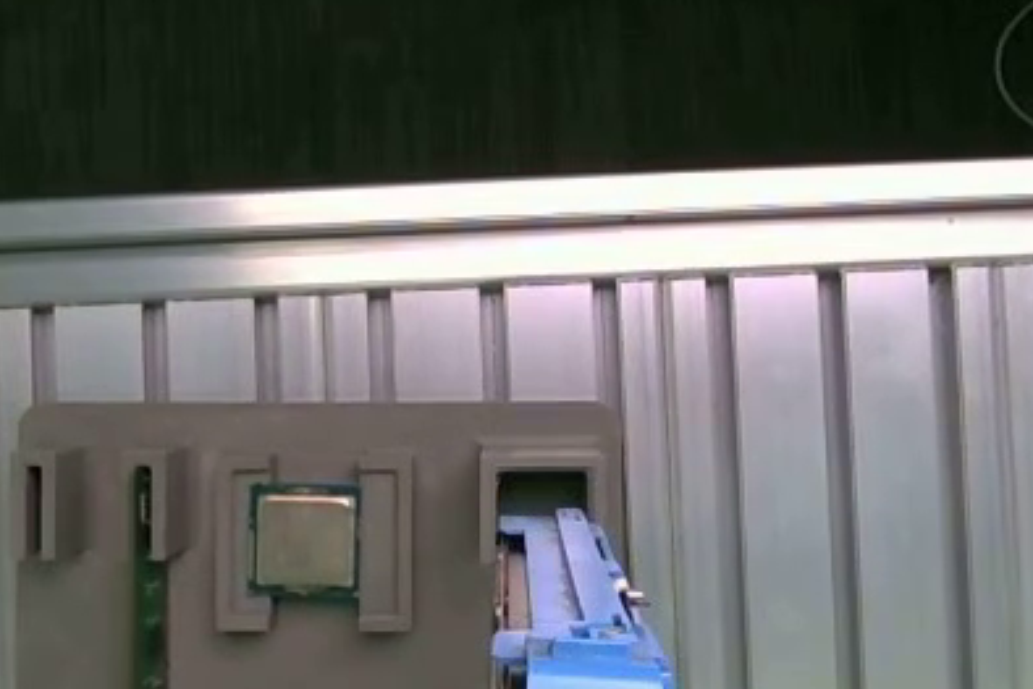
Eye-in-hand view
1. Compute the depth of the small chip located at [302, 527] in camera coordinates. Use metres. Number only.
0.341
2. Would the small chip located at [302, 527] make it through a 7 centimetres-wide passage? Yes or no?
Yes
